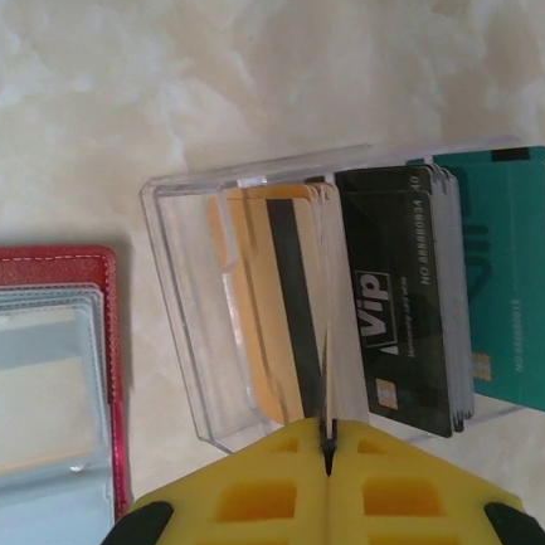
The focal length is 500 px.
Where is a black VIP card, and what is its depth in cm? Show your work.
Location: (387, 223)
Edges: (383, 190), (418, 426)
Apparent size = √((418 - 383)² + (426 - 190)²) = 239 px
True size ≈ 8.4 cm
Depth = focal length · true size / apparent size = 500 · 8.4 / 239 = 17.6 cm
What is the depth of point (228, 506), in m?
0.070
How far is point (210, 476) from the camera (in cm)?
7.0
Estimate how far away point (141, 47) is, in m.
0.169
